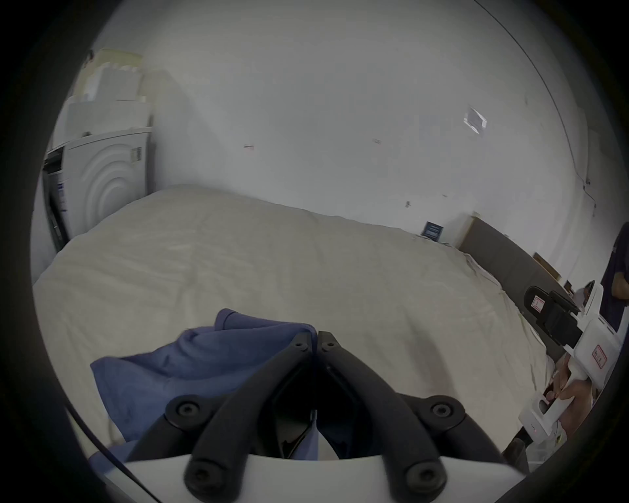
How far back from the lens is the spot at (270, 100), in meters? 0.70 meters.
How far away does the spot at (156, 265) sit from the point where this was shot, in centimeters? 33 centimeters.
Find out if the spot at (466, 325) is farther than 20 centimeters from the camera Yes.
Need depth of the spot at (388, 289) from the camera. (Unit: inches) 20 inches.
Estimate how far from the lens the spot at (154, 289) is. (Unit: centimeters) 28 centimeters.
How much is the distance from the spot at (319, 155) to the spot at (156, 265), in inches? 33 inches.
